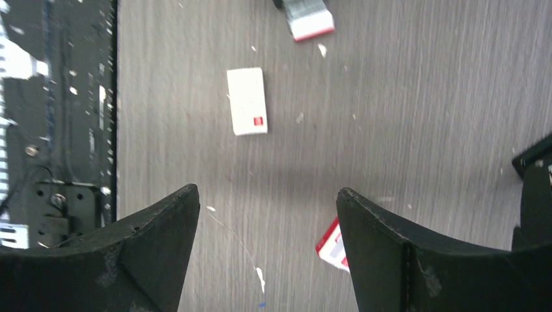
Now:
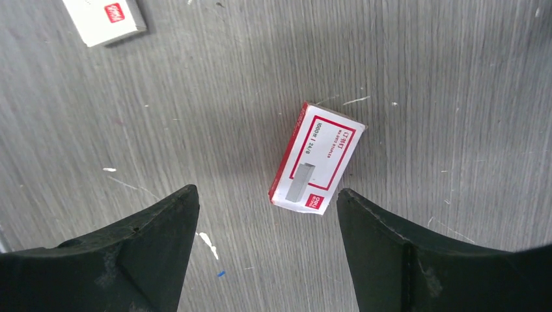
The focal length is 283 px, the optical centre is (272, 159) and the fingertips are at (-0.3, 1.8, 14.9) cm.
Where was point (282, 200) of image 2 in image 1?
[326, 255]
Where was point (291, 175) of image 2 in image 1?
[336, 240]
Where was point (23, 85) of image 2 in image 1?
[179, 144]
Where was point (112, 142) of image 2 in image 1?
[220, 191]
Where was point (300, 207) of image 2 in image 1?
[337, 262]
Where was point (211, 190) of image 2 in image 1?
[275, 238]
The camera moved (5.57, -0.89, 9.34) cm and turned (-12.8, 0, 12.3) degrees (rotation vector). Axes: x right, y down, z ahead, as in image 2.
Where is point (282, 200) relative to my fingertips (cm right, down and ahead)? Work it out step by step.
In image 1: (326, 255)
Lens distortion: small
With the camera's turn undone = (326, 255) rotated by (12.8, 0, -12.3) degrees = (335, 176)
Parallax in x = 335 - 282 = 53 px
Pixels from centre = 335 - 272 = 63 px
Depth = (focal length · move right - pixels from centre · move ahead) / parallax = (283 · 5.57 - 63 · 9.34) / 53 = (1576.31 - 588.42) / 53 = 987.89 / 53 = 18.6 cm
Right of the camera = (x - centre x) · depth / focal length = (282 - 272) · 18.6 / 283 = 0.7 cm
Down from the camera = (y - centre y) · depth / focal length = (200 - 159) · 18.6 / 283 = 2.7 cm
From the fingertips = (right, down, depth) - fingertips = (0.7, 2.7, 18.6) - (-0.3, 1.8, 14.9) = (1.0, 0.9, 3.7) cm
Between the fingers? no
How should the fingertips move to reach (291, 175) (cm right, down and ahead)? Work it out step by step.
In image 1: (336, 240)
Lens distortion: small
With the camera's turn undone = (336, 240) rotated by (12.8, 0, -12.3) degrees = (343, 160)
Parallax in x = 343 - 291 = 52 px
Pixels from centre = 343 - 272 = 71 px
Depth = (focal length · move right - pixels from centre · move ahead) / parallax = (283 · 5.57 - 71 · 9.34) / 52 = (1576.31 - 663.14) / 52 = 913.17 / 52 = 17.6 cm
Right of the camera = (x - centre x) · depth / focal length = (291 - 272) · 17.6 / 283 = 1.2 cm
Down from the camera = (y - centre y) · depth / focal length = (175 - 159) · 17.6 / 283 = 1.0 cm
From the fingertips = (right, down, depth) - fingertips = (1.2, 1.0, 17.6) - (-0.3, 1.8, 14.9) = (1.5, -0.8, 2.7) cm
Between the fingers? no
